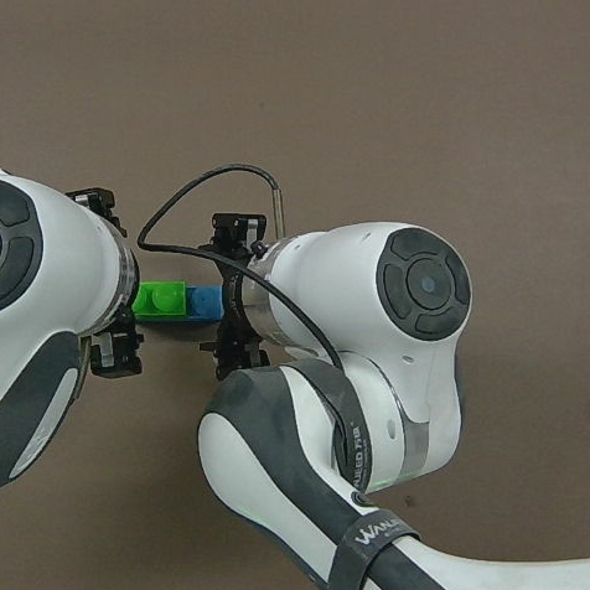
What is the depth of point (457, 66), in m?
0.886
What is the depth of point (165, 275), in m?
0.859
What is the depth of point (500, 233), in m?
0.865
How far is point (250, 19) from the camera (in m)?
0.889
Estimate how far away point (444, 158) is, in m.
0.877
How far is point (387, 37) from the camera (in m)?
0.888
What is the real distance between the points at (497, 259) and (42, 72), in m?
0.507
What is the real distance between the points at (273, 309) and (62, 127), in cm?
38.6
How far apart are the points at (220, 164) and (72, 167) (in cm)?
15.2
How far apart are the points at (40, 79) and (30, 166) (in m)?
0.093
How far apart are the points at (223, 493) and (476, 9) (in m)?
0.606
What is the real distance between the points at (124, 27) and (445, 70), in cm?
33.8
